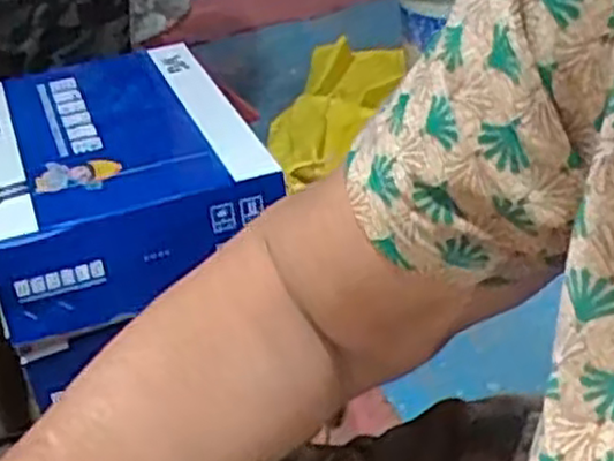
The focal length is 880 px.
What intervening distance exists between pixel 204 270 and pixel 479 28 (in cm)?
16.6

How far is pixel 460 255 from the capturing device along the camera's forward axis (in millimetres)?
313

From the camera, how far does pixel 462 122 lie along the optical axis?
28.8cm

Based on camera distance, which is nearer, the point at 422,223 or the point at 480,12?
the point at 480,12

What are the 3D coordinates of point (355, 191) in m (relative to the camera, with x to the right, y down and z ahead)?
(0.018, -0.015, 0.333)

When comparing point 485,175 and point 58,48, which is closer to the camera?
point 485,175

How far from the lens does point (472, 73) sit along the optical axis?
0.28 meters

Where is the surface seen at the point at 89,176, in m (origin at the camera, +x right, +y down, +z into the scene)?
(-0.218, -0.054, 0.887)

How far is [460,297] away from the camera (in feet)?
1.13

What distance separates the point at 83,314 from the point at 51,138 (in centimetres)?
20.4

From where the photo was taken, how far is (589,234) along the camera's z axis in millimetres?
249

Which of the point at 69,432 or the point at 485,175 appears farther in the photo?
the point at 69,432

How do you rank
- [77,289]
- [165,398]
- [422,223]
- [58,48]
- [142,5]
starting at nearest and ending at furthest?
[422,223] → [165,398] → [77,289] → [58,48] → [142,5]

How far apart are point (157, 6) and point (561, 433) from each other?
1.57m

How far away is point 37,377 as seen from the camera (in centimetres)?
89.3

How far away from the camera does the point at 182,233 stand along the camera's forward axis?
862mm

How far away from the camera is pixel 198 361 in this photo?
0.35 meters

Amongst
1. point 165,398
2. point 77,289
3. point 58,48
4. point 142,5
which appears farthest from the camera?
point 142,5

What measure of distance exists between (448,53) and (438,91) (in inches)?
0.56

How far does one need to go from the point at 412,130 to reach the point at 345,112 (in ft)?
4.77

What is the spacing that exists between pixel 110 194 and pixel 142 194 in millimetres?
32

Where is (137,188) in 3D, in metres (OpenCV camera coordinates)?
(-0.165, -0.041, 0.864)

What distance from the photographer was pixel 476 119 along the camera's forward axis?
0.29m
